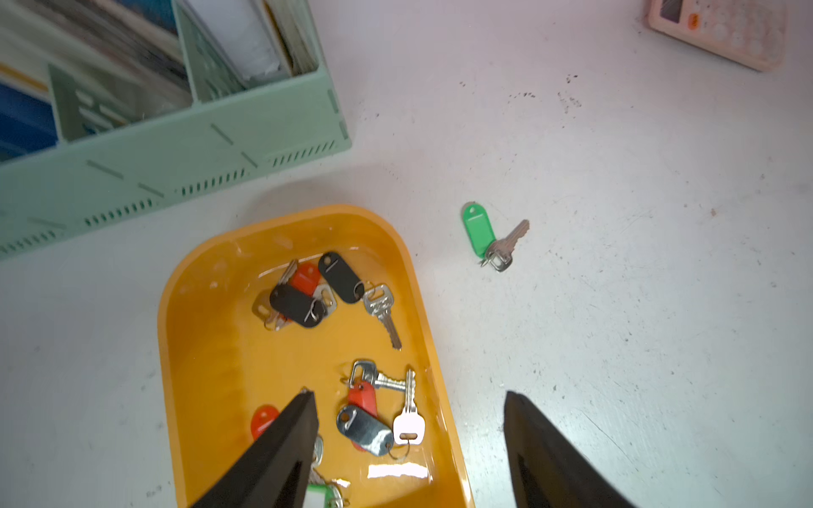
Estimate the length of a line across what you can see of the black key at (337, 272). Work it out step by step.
Real span: about 4.9 cm
Endpoints: (323, 255), (359, 299)
Apparent span = sqrt((359 - 323)^2 + (299 - 255)^2) = 57 px
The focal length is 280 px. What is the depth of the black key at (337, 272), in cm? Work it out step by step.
Depth = focal length * real span / apparent span = 280 * 4.9 / 57 = 24.1 cm
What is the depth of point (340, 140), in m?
0.250
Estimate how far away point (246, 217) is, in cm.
25.4
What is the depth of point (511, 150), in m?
0.271
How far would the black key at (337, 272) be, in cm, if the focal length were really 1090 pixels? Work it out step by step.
Depth = focal length * real span / apparent span = 1090 * 4.9 / 57 = 93.7 cm
